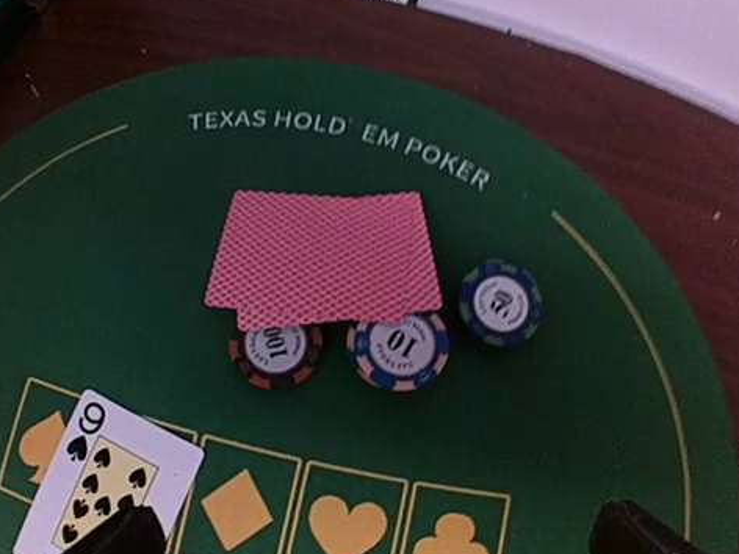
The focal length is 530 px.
In a mirror-image copy of this picture, where would the face-up card at (x=116, y=460) be relative to the blue-edged chip at (x=498, y=294): right or left? Answer: Right.
If someone said the face-up card at (x=116, y=460) is to the right of the blue-edged chip at (x=498, y=294) in this photo, would they be right? Answer: No.
